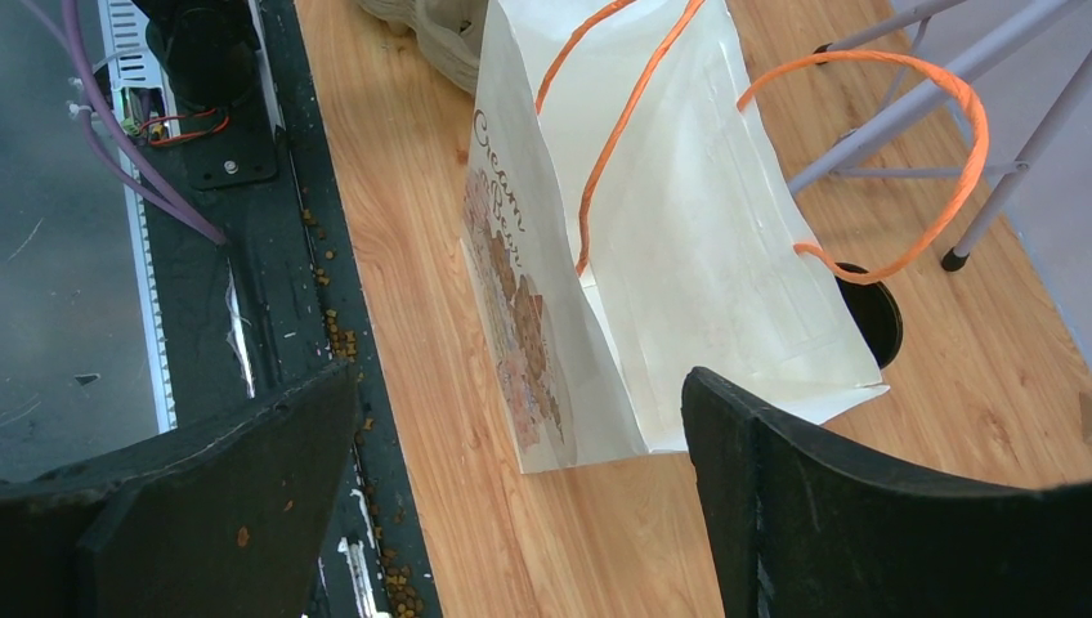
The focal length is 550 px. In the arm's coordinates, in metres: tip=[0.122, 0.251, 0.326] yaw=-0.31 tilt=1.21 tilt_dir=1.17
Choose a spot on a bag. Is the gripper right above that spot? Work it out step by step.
Bag: pixel (671, 258)
Where the gripper would land: (453, 451)
Gap right in the picture ≈ 0.128 m
Gap up in the picture ≈ 0.115 m
Picture right, in the arm's axes = (cos(yaw), sin(yaw)) = (cos(-0.31), sin(-0.31)) = (0.952, -0.305)
Picture up, in the arm's axes = (-sin(yaw), cos(yaw)) = (0.305, 0.952)
Move = gap right · picture right + gap up · picture up = 0.128 · (0.952, -0.305) + 0.115 · (0.305, 0.952) = (0.157, 0.070) m
New position = tip + move = (0.122, 0.251) + (0.157, 0.070) = (0.279, 0.321) m
Length of the move = √(0.157² + 0.070²) = 0.172 m
Lined up (within 0.02 m)? 0.172 ≥ 0.02, so no
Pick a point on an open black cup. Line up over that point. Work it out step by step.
Open black cup: pixel (876, 316)
Where the gripper would land: (453, 451)
Gap right in the picture ≈ 0.327 m
Gap up in the picture ≈ 0.101 m
Picture right, in the arm's axes = (cos(yaw), sin(yaw)) = (cos(-0.31), sin(-0.31)) = (0.952, -0.305)
Picture up, in the arm's axes = (-sin(yaw), cos(yaw)) = (0.305, 0.952)
Move = gap right · picture right + gap up · picture up = 0.327 · (0.952, -0.305) + 0.101 · (0.305, 0.952) = (0.342, -0.004) m
New position = tip + move = (0.122, 0.251) + (0.342, -0.004) = (0.464, 0.247) m
Length of the move = √(0.342² + (-0.004)²) = 0.342 m
Lined up to begin with (within 0.02 m)? 0.342 ≥ 0.02, so no
